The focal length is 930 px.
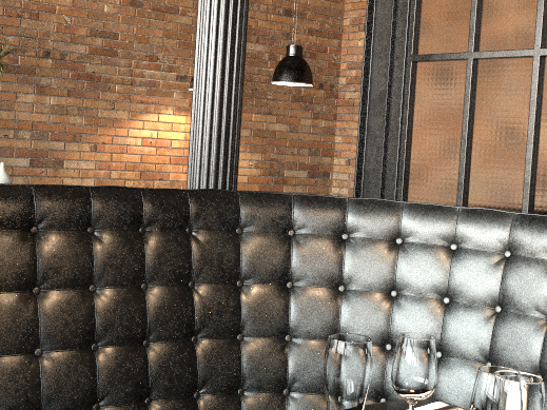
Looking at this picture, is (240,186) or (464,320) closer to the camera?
(464,320)

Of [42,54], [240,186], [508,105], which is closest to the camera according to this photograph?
[508,105]

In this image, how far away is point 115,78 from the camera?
7732 millimetres

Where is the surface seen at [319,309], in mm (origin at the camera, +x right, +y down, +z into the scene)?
(153, 344, 3100)

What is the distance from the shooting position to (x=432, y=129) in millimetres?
3826

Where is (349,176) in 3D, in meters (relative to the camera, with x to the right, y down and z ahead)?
(0.74, -0.28, 9.13)

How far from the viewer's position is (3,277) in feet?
8.54

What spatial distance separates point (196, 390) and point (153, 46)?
17.6 ft

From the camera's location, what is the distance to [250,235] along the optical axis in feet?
10.2

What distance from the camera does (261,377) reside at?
10.0 feet

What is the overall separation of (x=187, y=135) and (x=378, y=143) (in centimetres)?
435

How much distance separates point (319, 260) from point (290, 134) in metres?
5.87

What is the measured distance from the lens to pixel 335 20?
915 cm

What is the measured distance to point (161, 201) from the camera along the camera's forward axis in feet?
9.68

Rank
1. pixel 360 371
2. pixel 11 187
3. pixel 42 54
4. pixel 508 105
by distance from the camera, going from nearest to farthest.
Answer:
pixel 360 371 → pixel 11 187 → pixel 508 105 → pixel 42 54

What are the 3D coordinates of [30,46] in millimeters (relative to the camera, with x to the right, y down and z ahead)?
(-1910, -1241, 7256)

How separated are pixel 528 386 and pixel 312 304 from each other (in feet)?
4.67

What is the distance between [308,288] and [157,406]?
0.63m

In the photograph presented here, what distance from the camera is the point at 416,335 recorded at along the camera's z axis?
194 cm

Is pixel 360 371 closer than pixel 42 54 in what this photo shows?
Yes

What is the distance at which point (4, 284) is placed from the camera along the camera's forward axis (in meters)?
2.60

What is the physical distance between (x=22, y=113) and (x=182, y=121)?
4.86ft
